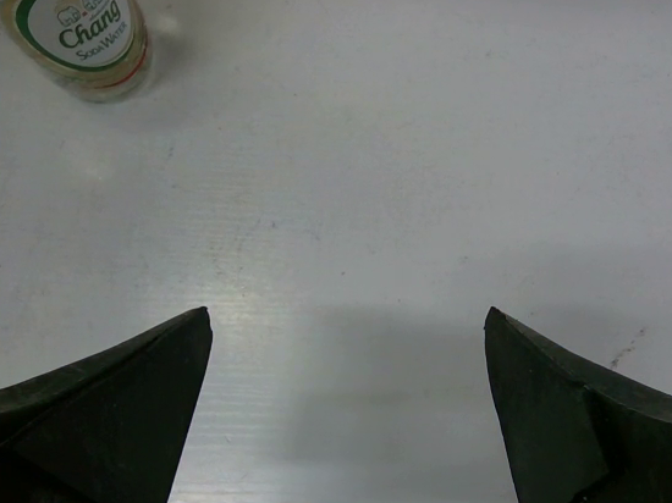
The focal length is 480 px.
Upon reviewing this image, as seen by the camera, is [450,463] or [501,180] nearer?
[450,463]

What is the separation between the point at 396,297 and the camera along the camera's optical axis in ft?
0.788

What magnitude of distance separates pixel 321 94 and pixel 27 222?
176 mm

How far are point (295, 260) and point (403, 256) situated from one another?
56mm

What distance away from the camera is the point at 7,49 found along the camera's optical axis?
0.304 metres

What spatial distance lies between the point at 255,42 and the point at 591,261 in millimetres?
230

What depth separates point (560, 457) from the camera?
89 millimetres

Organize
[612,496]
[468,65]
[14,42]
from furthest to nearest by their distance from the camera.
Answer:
[468,65] → [14,42] → [612,496]

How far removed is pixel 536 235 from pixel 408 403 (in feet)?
0.359

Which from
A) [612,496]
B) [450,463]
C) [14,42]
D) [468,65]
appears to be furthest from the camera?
[468,65]

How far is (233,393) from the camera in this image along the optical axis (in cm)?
23.1

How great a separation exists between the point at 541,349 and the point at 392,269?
0.142 meters

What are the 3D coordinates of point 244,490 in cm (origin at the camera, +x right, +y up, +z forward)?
(-4.1, -10.9, 21.7)

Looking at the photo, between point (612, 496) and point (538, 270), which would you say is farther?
point (538, 270)

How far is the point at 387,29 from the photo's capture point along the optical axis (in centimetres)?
29.4

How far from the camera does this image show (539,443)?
3.93 inches

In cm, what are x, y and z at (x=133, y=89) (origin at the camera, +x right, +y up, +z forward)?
(-11.7, 9.4, 28.6)

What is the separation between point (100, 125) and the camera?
0.284 meters

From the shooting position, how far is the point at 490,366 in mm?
142

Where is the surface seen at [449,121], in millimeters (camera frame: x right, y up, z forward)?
(64, 74, 271)

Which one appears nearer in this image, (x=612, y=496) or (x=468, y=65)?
(x=612, y=496)

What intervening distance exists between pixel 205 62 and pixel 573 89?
21.7cm

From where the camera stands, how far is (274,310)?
0.242 metres
